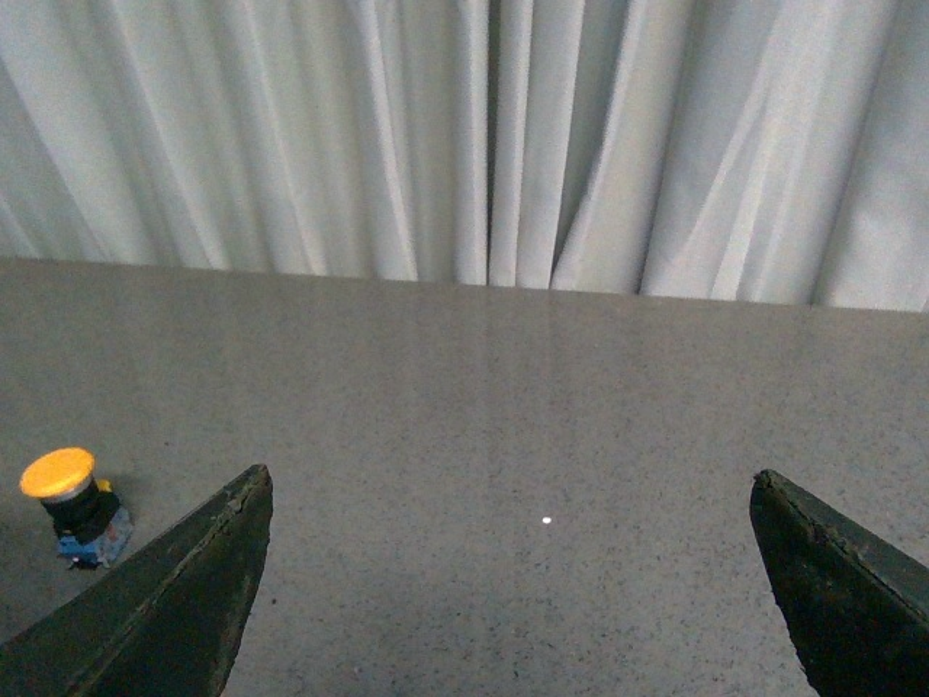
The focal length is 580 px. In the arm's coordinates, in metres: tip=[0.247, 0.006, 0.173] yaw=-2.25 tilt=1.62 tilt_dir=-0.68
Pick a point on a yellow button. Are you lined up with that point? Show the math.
Yellow button: pixel (60, 471)
Going straight down, the gripper lands: below the image
Offset right in the image ≈ -0.242 m
Offset up in the image ≈ 0.180 m
Image right, in the arm's axes = (cos(yaw), sin(yaw)) = (cos(-2.25), sin(-2.25)) = (-0.628, -0.778)
Image up, in the arm's axes = (-sin(yaw), cos(yaw)) = (0.778, -0.628)
Move = offset right × image right + offset up × image up = -0.242 × (-0.628, -0.778) + 0.180 × (0.778, -0.628) = (0.292, 0.075) m
New position = tip + move = (0.247, 0.006) + (0.292, 0.075) = (0.539, 0.081) m
Distance to move = √(0.292² + 0.075²) = 0.301 m
Lined up (within 0.02 m)? 0.301 ≥ 0.02, so no
